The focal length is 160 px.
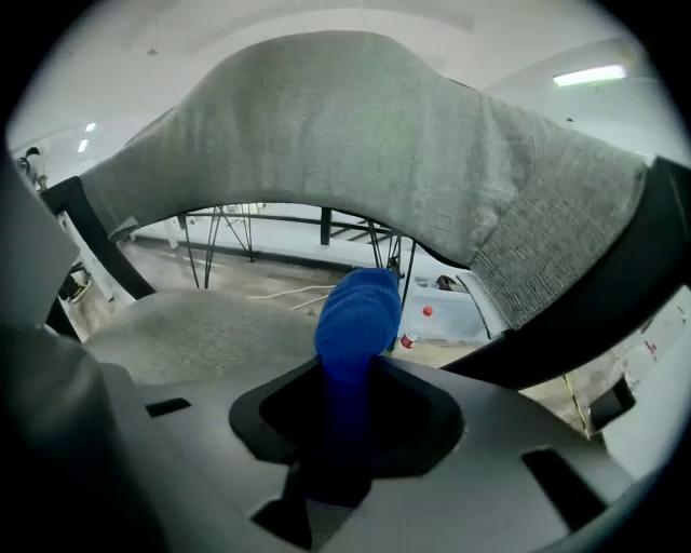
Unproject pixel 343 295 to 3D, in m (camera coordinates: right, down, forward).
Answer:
(-0.002, 0.015, 0.126)

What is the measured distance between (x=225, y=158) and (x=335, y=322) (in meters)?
0.25

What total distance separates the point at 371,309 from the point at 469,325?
72.1cm

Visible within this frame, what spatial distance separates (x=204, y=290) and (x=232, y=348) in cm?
12.4

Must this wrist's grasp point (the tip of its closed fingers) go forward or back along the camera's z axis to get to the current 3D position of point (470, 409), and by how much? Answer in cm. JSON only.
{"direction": "back", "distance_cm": 7.0}

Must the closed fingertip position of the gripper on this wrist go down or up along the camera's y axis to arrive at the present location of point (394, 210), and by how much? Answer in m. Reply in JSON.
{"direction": "up", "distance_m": 0.114}

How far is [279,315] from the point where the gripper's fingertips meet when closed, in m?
0.10

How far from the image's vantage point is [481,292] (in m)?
0.09

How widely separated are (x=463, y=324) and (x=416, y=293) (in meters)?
0.33

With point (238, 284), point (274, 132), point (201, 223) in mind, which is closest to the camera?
point (274, 132)

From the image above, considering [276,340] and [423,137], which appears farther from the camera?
[276,340]

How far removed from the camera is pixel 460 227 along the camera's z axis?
9.8 centimetres

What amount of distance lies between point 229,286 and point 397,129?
3.210 ft

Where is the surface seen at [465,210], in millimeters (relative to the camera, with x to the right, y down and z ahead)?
(79, -44, 90)

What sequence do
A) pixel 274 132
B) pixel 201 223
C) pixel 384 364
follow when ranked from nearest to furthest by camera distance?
1. pixel 384 364
2. pixel 274 132
3. pixel 201 223

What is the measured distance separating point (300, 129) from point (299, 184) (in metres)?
0.07

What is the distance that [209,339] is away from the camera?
0.12 metres

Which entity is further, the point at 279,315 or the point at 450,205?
the point at 279,315

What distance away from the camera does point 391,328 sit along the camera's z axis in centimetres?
11.4

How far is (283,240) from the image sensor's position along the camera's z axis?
1069 millimetres

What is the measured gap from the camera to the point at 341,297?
125mm

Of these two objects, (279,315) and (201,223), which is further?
(201,223)

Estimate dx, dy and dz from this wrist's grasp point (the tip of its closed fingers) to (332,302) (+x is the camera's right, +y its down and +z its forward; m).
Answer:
(-0.005, -0.033, 0.017)

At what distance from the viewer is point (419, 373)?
68 millimetres

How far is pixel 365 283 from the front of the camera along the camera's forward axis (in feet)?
0.43

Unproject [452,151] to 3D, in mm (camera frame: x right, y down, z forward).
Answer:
(74, -87, 86)

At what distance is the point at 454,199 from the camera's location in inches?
3.80
